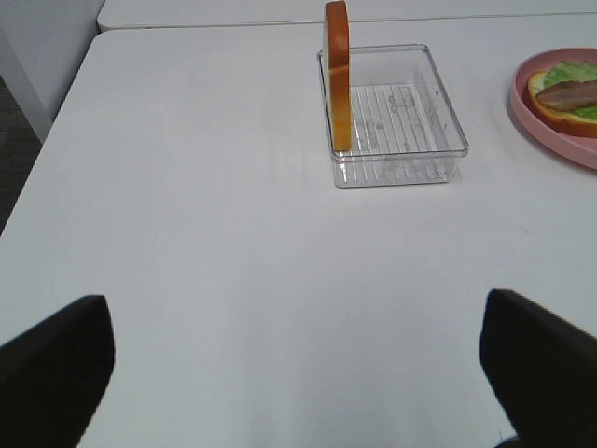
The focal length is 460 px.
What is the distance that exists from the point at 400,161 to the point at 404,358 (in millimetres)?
189

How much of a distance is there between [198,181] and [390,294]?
230 mm

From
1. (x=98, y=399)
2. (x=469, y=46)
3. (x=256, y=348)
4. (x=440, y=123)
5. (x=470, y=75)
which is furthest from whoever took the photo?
(x=469, y=46)

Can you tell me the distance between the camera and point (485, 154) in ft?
1.671

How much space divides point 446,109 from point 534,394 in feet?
1.421

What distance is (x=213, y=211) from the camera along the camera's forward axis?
1.517 feet

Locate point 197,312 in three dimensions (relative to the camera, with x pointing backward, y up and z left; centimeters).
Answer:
(-39.0, -9.2, 8.4)

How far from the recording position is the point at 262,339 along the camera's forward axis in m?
0.374

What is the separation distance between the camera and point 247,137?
0.534 metres

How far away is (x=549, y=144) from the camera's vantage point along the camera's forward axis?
496 millimetres

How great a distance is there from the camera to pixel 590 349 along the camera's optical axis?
0.284 feet

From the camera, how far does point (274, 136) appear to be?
0.534 m

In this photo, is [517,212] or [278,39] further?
[278,39]

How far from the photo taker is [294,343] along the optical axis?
0.371 metres

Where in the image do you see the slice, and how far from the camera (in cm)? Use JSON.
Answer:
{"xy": [338, 76], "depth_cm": 44.3}

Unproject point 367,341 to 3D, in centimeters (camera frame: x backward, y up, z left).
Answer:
(-37.1, -11.0, -5.7)

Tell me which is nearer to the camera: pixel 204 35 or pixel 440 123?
pixel 440 123
